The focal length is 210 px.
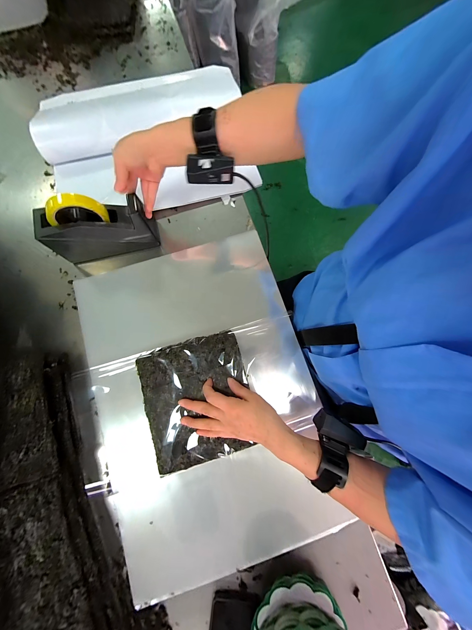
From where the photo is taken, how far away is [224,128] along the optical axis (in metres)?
0.296

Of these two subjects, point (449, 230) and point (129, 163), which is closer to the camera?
point (449, 230)

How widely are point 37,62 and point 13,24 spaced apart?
0.553 feet

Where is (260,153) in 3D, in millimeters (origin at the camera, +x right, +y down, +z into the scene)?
(35, -233, 315)

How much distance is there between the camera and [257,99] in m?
0.281

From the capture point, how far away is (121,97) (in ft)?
1.651

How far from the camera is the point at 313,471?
29.0 cm

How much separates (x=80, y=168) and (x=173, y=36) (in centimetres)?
47.1

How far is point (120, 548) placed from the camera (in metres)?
0.364

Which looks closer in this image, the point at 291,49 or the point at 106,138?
the point at 106,138

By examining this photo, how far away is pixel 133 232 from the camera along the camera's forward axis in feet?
1.428

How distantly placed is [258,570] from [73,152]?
931mm

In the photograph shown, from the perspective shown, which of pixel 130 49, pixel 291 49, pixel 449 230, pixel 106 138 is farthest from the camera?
pixel 291 49

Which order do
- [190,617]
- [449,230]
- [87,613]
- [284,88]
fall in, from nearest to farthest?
[449,230]
[284,88]
[87,613]
[190,617]

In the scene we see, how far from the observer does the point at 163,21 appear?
620mm

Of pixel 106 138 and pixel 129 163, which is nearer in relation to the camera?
pixel 129 163

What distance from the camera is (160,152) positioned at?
1.064ft

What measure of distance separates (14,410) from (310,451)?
0.483 m

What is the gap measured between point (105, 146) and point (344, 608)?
1.018 m

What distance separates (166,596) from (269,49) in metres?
2.099

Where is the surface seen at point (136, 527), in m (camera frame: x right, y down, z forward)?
(-0.187, 0.400, 0.390)

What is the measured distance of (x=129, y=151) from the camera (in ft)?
1.036

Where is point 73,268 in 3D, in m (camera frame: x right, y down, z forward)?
(-0.363, -0.104, 0.472)
